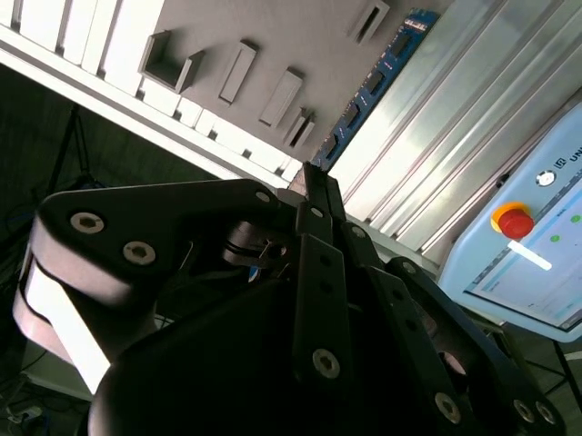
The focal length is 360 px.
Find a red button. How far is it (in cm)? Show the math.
Location: (516, 224)
Endpoints: (504, 235), (526, 213)
Size in the image = sqrt((526 - 504)^2 + (235 - 213)^2) = 31 px
Actual size: about 2.8 cm
Depth = focal length * actual size / size in the image = 360 * 2.8 / 31 = 32.5 cm
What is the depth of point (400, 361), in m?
0.075
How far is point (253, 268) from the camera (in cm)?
11.3
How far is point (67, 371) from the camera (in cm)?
177.4
